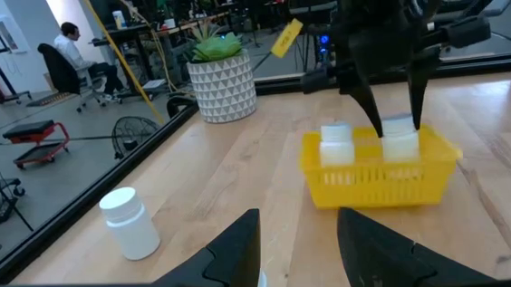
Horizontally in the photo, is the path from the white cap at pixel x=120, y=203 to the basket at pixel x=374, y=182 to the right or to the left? right
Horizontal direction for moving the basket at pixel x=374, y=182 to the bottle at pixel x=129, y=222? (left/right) left
